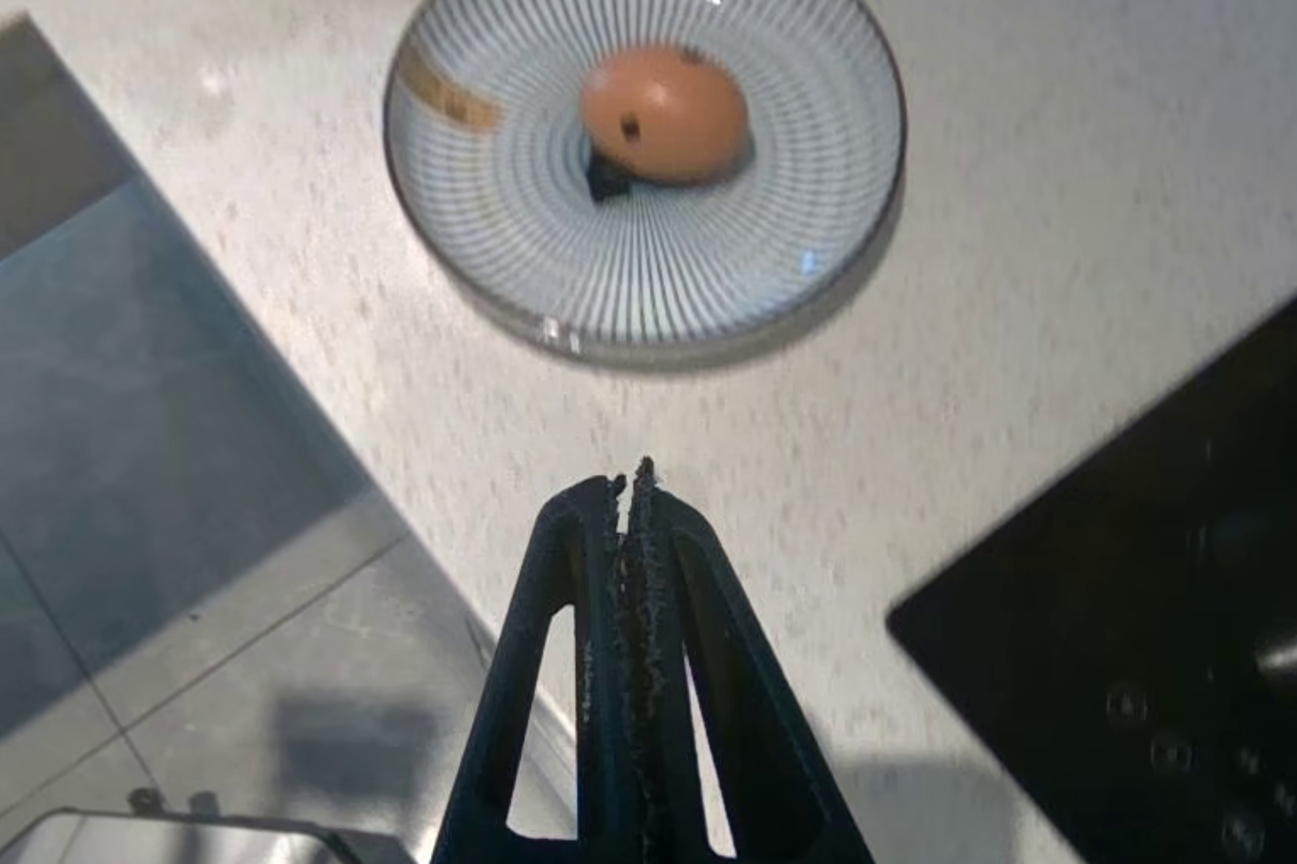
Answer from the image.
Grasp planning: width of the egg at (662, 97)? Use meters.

0.055 m

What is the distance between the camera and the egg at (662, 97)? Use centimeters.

35.6 cm

